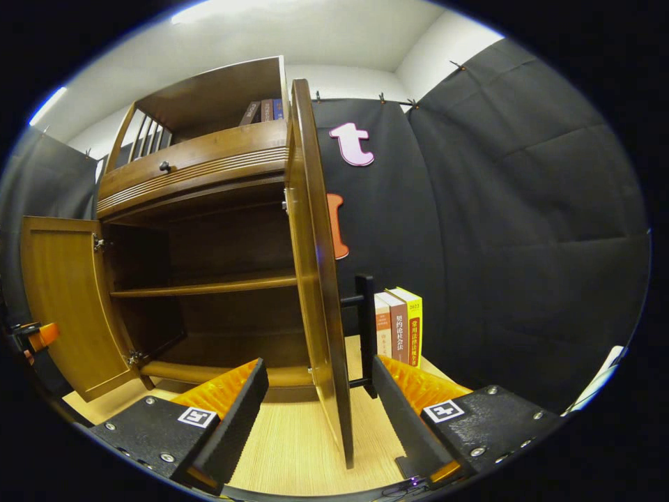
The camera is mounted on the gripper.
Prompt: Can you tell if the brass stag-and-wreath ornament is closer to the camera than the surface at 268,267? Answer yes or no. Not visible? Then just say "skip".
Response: skip

Prompt: Please report the distance between the lens and the black bookend. (Unit: m)
Not visible? Then just say "skip".
Response: ~0.177m

